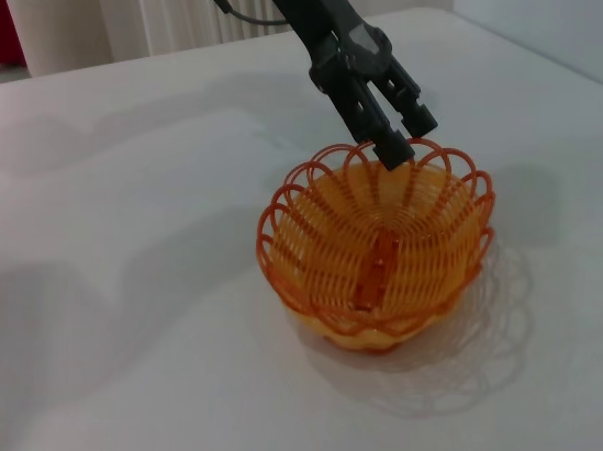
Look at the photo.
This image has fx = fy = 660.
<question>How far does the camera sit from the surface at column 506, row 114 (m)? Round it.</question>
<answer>It's about 0.56 m away.</answer>
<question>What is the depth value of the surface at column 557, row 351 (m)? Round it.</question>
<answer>0.33 m, roughly.</answer>
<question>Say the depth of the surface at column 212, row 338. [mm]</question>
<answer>Its depth is about 358 mm.</answer>
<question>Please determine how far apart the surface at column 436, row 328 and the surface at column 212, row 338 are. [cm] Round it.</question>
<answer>Around 12 cm, point to point.</answer>
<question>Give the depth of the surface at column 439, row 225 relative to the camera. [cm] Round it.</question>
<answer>40 cm from the camera.</answer>
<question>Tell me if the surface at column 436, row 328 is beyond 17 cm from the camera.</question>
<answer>Yes.</answer>
